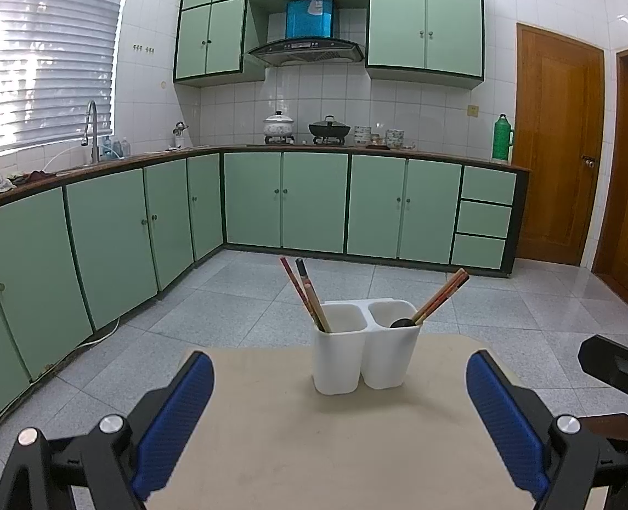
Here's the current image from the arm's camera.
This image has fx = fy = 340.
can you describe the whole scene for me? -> it's a tiled kitchen with pale green cabinets running along the walls, a range hood over the stove and a window with blinds on the left. two pots sit on the stove and a green flask stands near a wooden door. in the foreground, a gripper with blue pads faces a white holder with chopsticks and other utensils in it.
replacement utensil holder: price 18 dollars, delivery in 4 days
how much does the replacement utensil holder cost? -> 18 dollars
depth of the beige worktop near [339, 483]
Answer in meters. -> The depth of the beige worktop near [339, 483] is 0.32 m.
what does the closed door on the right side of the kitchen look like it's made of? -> brown wood
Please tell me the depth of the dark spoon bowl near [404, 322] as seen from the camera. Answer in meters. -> From the look of it, the dark spoon bowl near [404, 322] is 0.43 m from the camera.
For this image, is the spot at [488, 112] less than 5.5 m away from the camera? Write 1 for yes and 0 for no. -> 1
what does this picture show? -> a kitchen seen past a gripper's two blue-padded fingers, with a utensil holder on a beige surface in front.
